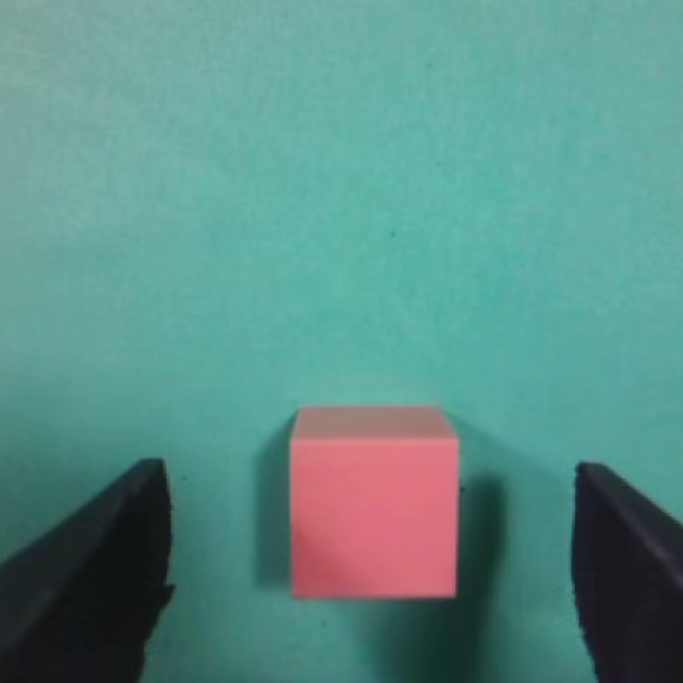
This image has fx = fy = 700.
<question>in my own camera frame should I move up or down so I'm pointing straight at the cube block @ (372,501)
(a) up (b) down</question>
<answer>b</answer>
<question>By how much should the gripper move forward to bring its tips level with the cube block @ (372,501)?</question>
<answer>0.5 inches</answer>
